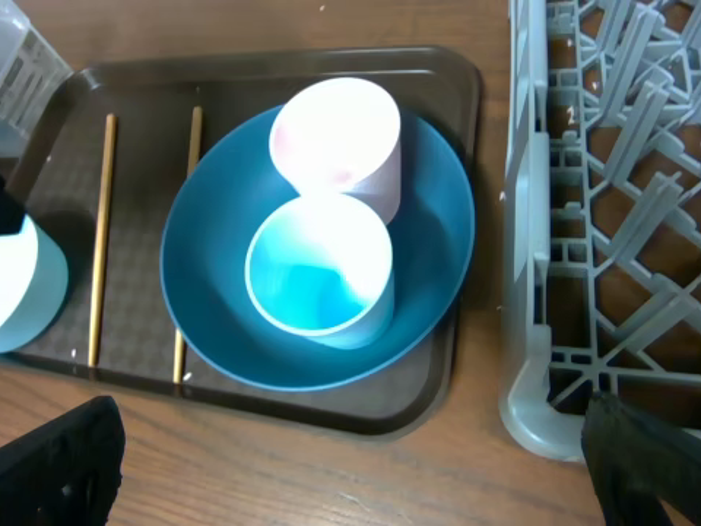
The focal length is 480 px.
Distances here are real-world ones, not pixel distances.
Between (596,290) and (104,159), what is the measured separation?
0.404 m

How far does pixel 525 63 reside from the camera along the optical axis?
249mm

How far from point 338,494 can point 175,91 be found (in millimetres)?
369

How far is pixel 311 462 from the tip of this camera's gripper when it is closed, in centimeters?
20.7

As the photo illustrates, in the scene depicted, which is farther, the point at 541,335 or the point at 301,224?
the point at 301,224

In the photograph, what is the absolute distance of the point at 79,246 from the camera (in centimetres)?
38.9

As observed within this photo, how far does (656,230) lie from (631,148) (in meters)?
0.053

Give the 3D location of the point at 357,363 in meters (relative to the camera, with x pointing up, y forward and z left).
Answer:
(-0.058, 0.275, -0.004)

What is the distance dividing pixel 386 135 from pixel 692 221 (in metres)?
0.183

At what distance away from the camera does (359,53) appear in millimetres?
392

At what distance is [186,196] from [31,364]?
18.2 centimetres

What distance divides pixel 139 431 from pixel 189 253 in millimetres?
125

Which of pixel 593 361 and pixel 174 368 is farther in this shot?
pixel 174 368

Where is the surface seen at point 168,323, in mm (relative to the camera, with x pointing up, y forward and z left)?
(-44, 340, 132)

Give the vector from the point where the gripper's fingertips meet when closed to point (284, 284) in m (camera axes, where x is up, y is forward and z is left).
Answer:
(0.022, 0.174, 0.036)

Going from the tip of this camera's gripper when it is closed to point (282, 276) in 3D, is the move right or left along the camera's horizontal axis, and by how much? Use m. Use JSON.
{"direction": "left", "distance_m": 0.036}

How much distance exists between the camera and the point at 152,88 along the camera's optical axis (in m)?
0.444

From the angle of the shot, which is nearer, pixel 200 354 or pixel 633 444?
pixel 633 444

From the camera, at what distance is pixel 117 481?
0.093 metres

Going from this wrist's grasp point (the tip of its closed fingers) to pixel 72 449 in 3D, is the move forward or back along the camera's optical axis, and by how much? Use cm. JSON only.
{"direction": "back", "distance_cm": 1.8}

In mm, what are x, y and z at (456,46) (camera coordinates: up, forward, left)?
(176, 384, -86)

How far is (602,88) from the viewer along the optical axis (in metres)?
0.324

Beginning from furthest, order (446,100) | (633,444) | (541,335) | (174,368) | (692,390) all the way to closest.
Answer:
1. (446,100)
2. (174,368)
3. (692,390)
4. (541,335)
5. (633,444)

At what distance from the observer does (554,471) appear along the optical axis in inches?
9.99

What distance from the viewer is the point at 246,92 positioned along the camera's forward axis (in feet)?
1.357

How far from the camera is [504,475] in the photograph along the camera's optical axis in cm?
25.8

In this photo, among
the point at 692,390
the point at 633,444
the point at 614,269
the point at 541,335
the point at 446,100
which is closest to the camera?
the point at 633,444
